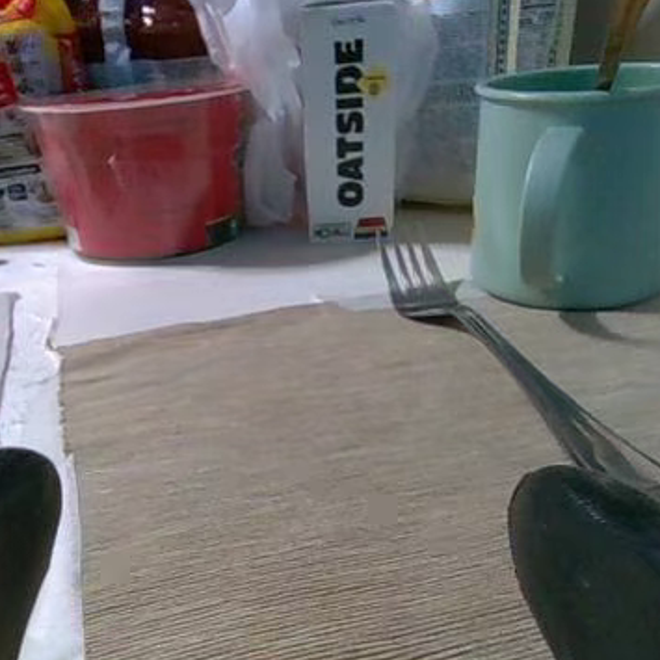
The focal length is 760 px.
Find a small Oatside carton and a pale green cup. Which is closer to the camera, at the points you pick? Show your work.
Small Oatside carton: at (350, 34), depth ≈ 35.9 cm
Pale green cup: at (580, 166), depth ≈ 27.3 cm
Comparison: 27.3 < 35.9
Closer: pale green cup
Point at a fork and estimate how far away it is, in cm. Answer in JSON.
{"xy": [419, 290], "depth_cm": 33.1}
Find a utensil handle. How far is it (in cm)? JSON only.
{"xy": [588, 443], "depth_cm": 21.0}
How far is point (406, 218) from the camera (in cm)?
44.3
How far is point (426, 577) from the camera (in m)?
0.17
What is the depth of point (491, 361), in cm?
26.3
